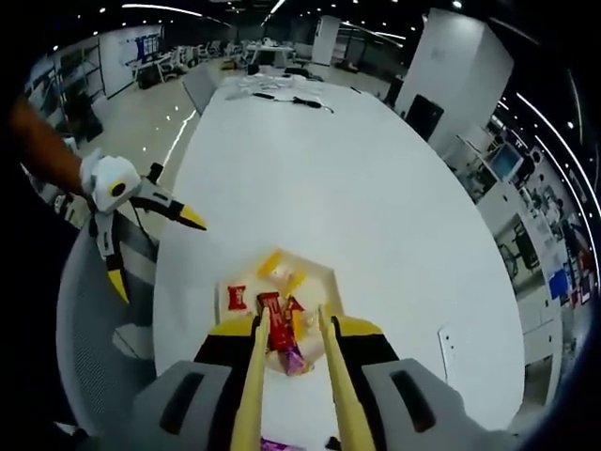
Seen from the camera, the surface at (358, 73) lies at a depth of 4.414m.
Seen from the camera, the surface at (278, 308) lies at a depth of 0.293m.
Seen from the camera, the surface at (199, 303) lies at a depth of 0.302m.
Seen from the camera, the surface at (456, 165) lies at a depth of 2.118m.
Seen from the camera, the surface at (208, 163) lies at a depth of 0.497m.
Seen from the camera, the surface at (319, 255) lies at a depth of 0.396m.
